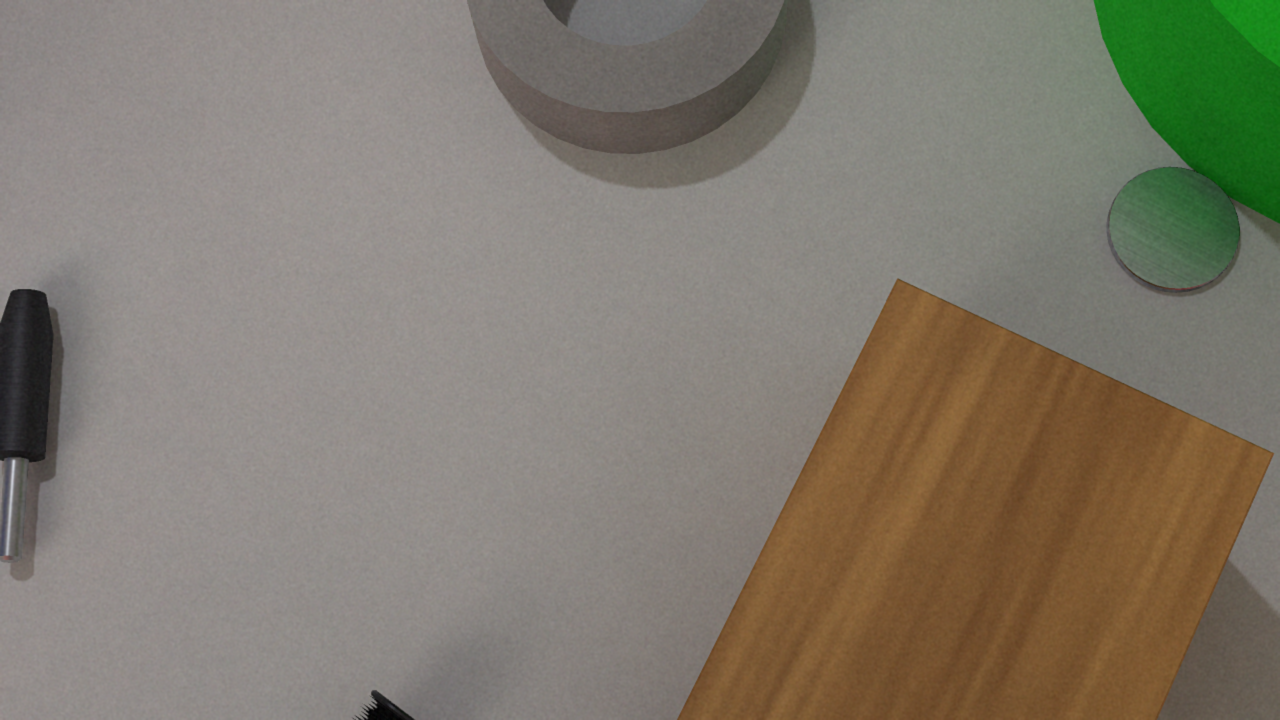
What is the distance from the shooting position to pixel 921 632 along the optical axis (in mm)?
285

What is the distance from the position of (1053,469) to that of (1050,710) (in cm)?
3.4

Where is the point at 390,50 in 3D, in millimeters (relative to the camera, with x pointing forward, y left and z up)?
(368, 45, 56)

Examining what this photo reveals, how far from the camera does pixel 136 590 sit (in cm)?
34.3

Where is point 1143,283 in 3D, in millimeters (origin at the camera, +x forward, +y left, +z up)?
(350, -87, 13)

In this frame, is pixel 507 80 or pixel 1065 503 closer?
pixel 1065 503

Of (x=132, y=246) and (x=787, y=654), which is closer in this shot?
(x=787, y=654)

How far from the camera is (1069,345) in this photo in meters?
0.348

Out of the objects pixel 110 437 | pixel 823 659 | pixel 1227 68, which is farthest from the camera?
pixel 110 437

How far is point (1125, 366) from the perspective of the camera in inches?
13.65

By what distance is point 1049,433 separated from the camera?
0.959 feet

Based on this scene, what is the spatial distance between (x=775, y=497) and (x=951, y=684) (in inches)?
2.64

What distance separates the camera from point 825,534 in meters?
0.289

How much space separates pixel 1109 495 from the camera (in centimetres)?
28.9

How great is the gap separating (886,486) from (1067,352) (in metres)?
0.071

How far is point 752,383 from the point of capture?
1.143 ft

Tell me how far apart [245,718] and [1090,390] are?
5.81 inches

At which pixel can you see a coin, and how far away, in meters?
(1173, 229), 0.351 meters
